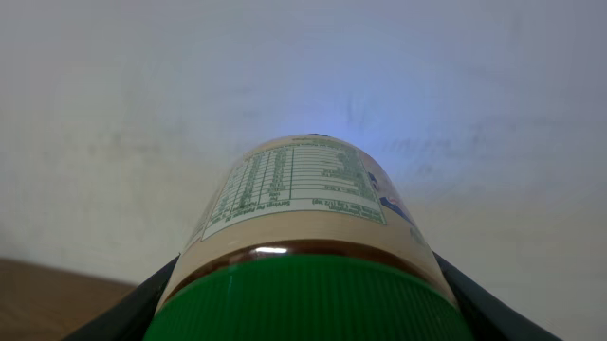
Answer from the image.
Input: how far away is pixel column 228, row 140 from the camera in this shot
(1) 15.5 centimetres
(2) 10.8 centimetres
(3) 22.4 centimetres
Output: (3)
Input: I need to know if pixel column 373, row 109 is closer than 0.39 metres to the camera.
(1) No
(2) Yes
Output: (2)
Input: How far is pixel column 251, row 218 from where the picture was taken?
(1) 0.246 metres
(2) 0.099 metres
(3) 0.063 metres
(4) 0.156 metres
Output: (3)
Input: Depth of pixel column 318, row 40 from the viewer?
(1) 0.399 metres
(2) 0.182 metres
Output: (2)
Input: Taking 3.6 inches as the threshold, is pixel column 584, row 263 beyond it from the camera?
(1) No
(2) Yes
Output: (2)
